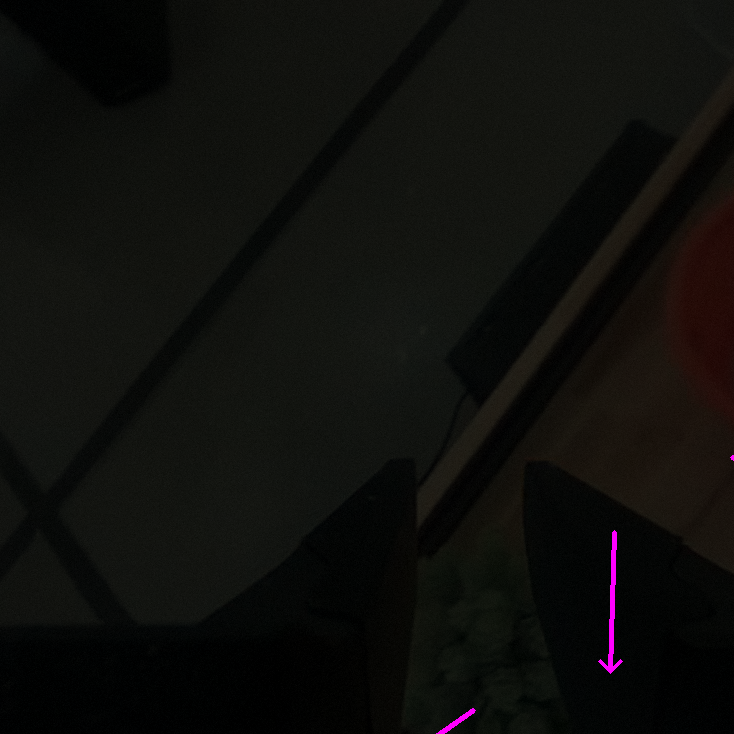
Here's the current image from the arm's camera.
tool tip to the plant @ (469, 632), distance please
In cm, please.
28.8 cm
